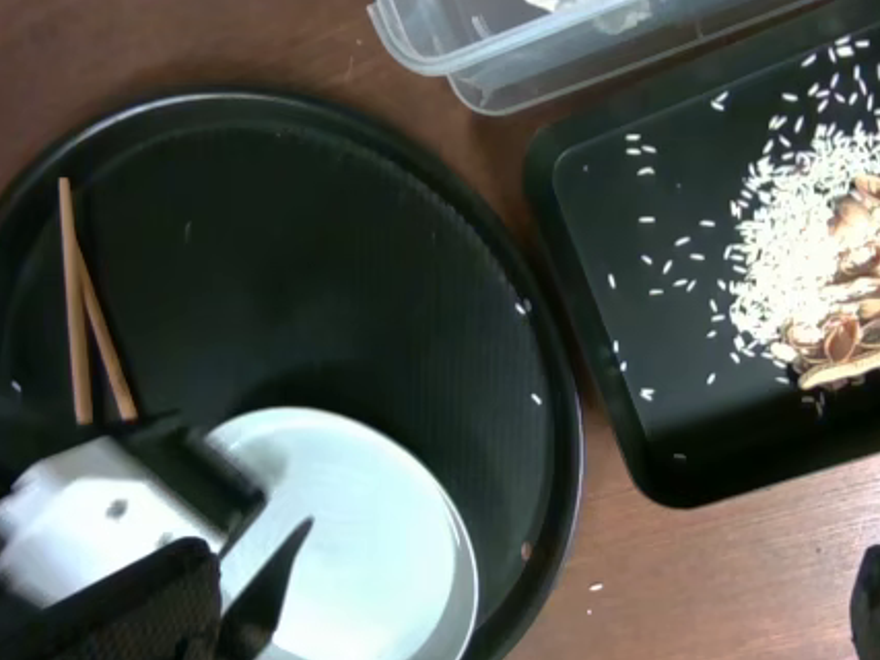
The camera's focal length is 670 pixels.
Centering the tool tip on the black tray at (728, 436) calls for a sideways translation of 9.7 cm to the right.
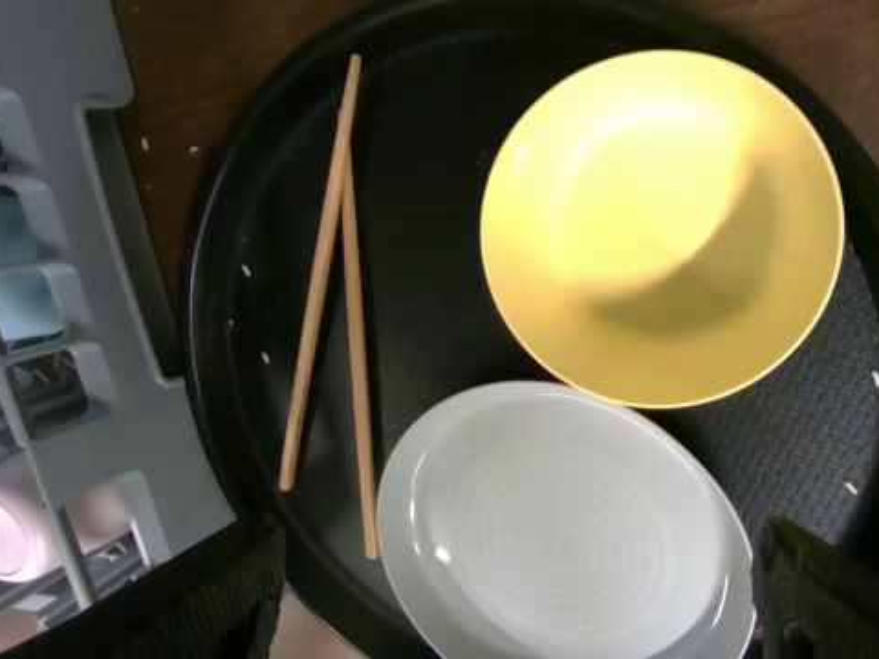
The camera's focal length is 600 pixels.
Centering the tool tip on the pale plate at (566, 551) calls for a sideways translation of 2.5 cm to the right.
